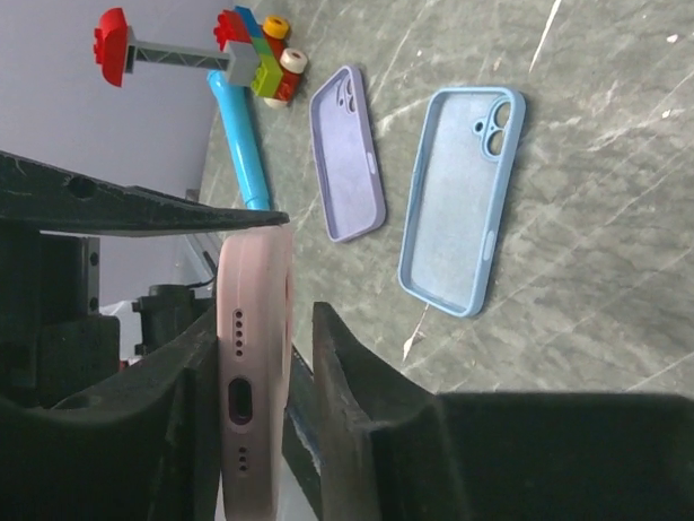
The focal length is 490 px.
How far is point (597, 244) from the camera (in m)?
0.264
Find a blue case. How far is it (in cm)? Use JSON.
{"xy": [474, 114], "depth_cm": 32.8}
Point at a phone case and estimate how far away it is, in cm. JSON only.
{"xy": [344, 153], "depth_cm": 45.5}
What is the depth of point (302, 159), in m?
0.525
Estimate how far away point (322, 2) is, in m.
0.490
